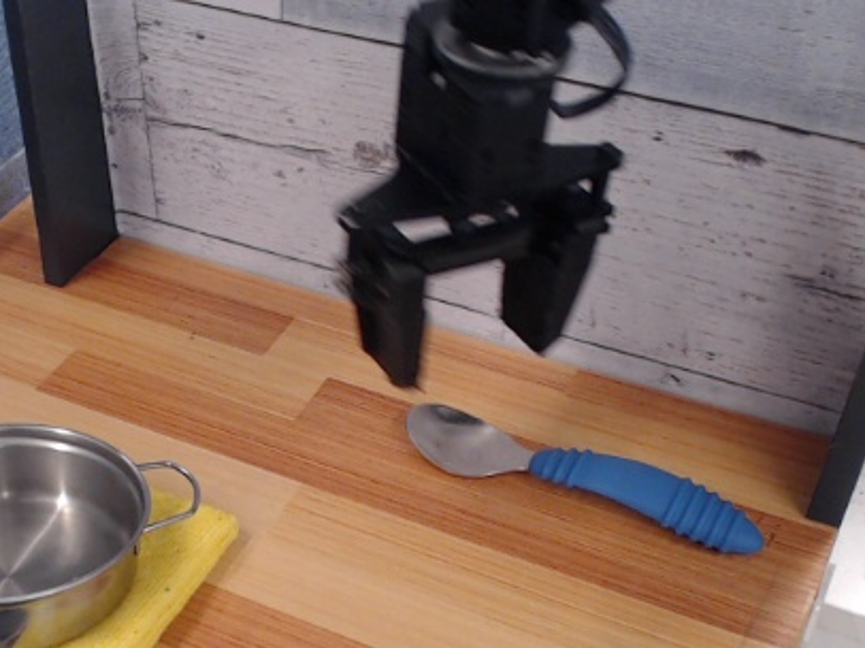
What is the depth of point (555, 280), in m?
0.43
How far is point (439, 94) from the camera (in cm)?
39.0
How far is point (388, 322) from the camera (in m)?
0.41
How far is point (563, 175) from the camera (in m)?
0.41
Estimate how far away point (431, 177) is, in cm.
40.8
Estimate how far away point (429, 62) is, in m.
0.39
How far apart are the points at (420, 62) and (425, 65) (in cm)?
0.3
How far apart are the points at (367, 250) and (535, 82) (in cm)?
7.2
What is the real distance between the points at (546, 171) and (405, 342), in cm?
7.0
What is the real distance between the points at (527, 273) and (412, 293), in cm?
6.2
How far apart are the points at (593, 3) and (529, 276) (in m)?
0.10
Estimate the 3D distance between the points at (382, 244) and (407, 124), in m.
0.04
